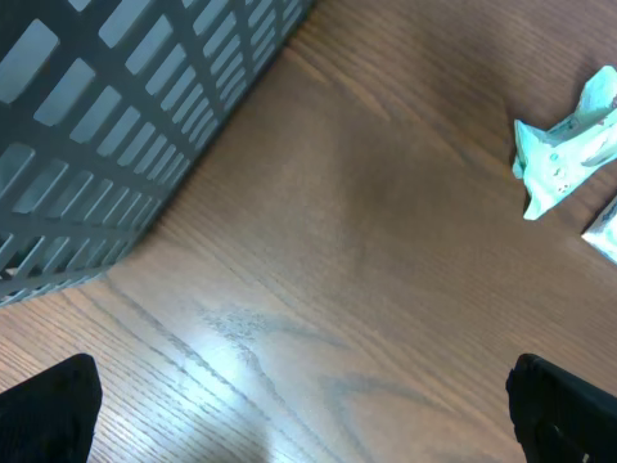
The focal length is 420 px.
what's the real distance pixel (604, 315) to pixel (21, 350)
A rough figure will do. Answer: 0.48 meters.
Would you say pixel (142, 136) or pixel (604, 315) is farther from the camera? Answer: Pixel (604, 315).
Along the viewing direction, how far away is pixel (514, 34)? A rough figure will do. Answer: 0.36 meters.
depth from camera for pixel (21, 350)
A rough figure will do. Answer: 0.34 meters.
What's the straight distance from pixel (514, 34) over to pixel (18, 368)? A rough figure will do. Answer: 0.51 meters.
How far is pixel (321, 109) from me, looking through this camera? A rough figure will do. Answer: 0.35 meters.
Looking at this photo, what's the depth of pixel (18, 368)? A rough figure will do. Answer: 0.34 meters.
